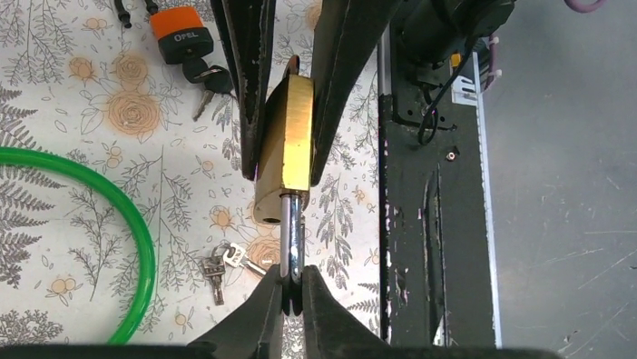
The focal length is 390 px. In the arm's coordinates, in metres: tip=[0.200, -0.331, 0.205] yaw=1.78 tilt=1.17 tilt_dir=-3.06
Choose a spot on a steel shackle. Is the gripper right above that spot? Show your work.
Steel shackle: pixel (292, 238)
Where the gripper would land: (233, 306)
Offset right in the image ≈ -0.008 m (measured parallel to the ground, though from here the point appears right of the landing spot)
Offset up in the image ≈ 0.007 m
Image right, in the arm's axes = (cos(yaw), sin(yaw)) = (cos(1.78), sin(1.78)) = (-0.208, 0.978)
Image up, in the arm's axes = (-sin(yaw), cos(yaw)) = (-0.978, -0.208)
Move = offset right · image right + offset up · image up = -0.008 · (-0.208, 0.978) + 0.007 · (-0.978, -0.208) = (-0.005, -0.009) m
New position = tip + move = (0.200, -0.331) + (-0.005, -0.009) = (0.195, -0.340) m
Distance to move = √((-0.005)² + (-0.009)²) = 0.010 m
Lined up (within 0.02 m)? 0.010 < 0.02, so yes
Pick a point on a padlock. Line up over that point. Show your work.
Padlock: pixel (289, 136)
Where the gripper would land: (233, 306)
Offset right in the image ≈ -0.012 m (measured parallel to the ground, though from here the point appears right of the landing spot)
Offset up in the image ≈ 0.035 m
Image right, in the arm's axes = (cos(yaw), sin(yaw)) = (cos(1.78), sin(1.78)) = (-0.208, 0.978)
Image up, in the arm's axes = (-sin(yaw), cos(yaw)) = (-0.978, -0.208)
Move = offset right · image right + offset up · image up = -0.012 · (-0.208, 0.978) + 0.035 · (-0.978, -0.208) = (-0.032, -0.019) m
New position = tip + move = (0.200, -0.331) + (-0.032, -0.019) = (0.168, -0.350) m
Distance to move = √((-0.032)² + (-0.019)²) = 0.037 m
Lined up before moving (within 0.02 m)? 0.037 ≥ 0.02, so no
